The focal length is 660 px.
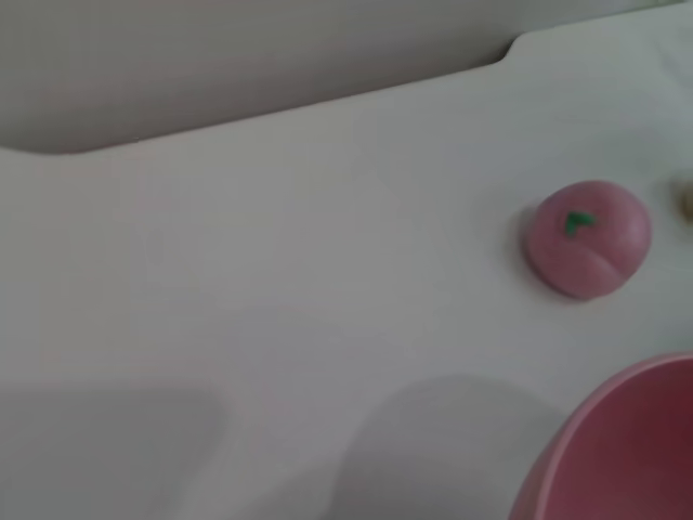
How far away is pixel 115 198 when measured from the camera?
32.6 cm

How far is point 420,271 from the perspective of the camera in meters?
0.35

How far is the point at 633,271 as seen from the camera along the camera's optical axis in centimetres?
35.4

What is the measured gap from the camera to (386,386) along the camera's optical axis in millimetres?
307

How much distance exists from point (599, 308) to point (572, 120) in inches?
6.24

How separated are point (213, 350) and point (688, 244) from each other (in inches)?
12.22

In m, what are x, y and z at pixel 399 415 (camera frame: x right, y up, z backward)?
(0.027, -0.069, -0.300)

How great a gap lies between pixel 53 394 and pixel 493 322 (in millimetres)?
211

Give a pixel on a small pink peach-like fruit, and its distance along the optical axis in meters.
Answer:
(589,238), 0.347 meters

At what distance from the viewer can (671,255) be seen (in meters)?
0.41

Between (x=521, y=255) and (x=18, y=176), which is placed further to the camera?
(x=521, y=255)

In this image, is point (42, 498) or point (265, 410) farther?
point (265, 410)

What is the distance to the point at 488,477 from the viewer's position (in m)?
0.29

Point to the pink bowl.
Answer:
(628, 455)

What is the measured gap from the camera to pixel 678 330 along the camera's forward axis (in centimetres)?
37.8

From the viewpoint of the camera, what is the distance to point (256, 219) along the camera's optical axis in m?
0.34

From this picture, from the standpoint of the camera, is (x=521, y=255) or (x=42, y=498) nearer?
(x=42, y=498)

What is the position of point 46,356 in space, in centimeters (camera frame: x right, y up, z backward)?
(-12.0, -3.9, -27.3)

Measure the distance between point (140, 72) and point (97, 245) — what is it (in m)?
0.10
